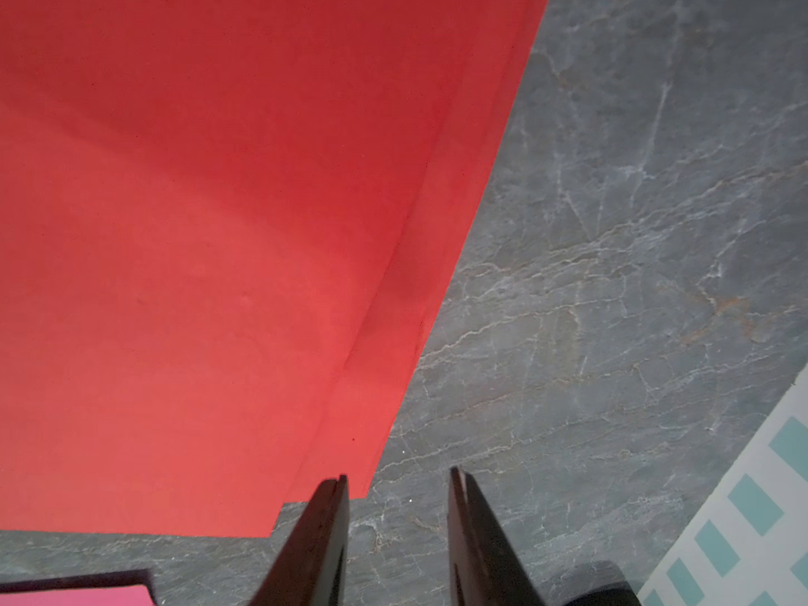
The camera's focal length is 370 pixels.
[request] Estimate the vertical offset, in the tool frame, from the end-effector axis to the red sheet seen at (180, 170).
A) down 7.3 centimeters
B) up 7.3 centimeters
[reply] B
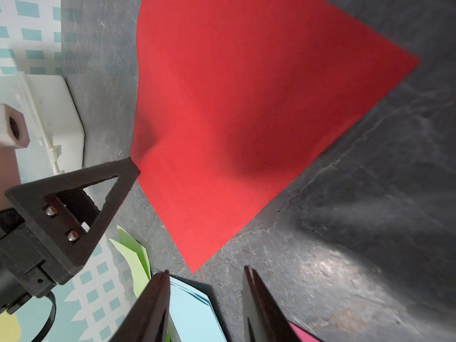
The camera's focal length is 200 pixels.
[request] Estimate the vertical offset, in the tool frame, from the end-effector axis to the blue paper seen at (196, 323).
A) down 15.9 centimeters
B) up 15.9 centimeters
[reply] A
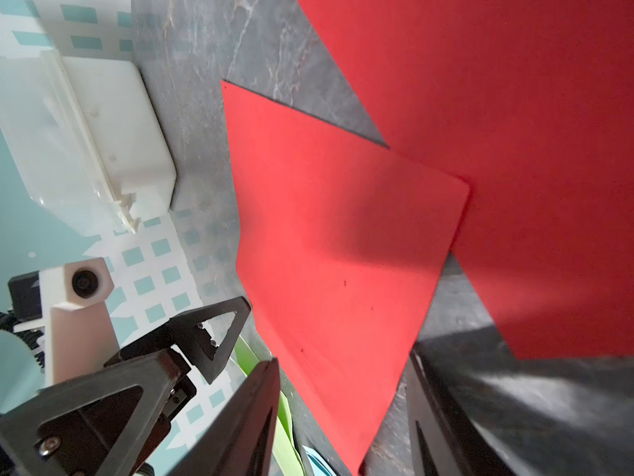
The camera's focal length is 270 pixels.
[request] Estimate the vertical offset, in the tool frame, from the end-effector axis to the red sheet seen at (559, 101).
A) up 8.6 centimeters
B) down 8.6 centimeters
[reply] A
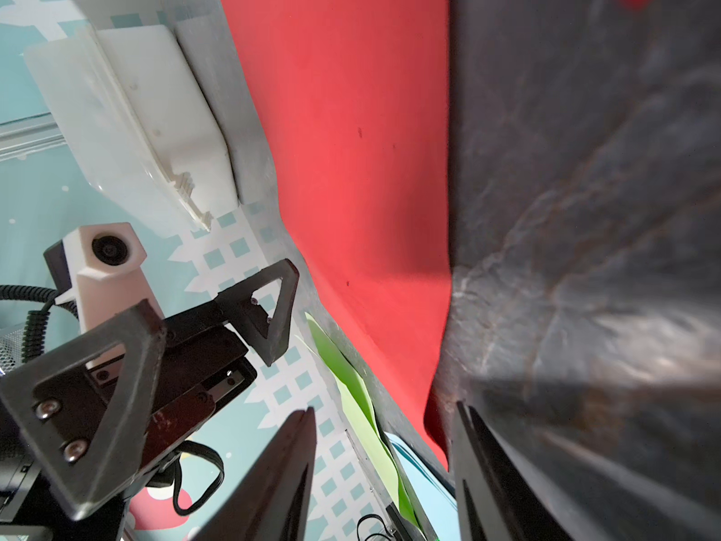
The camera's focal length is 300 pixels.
[request] Estimate the vertical offset, in the tool frame, from the end-effector axis to the red sheet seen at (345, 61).
A) down 9.5 centimeters
B) up 9.5 centimeters
[reply] B
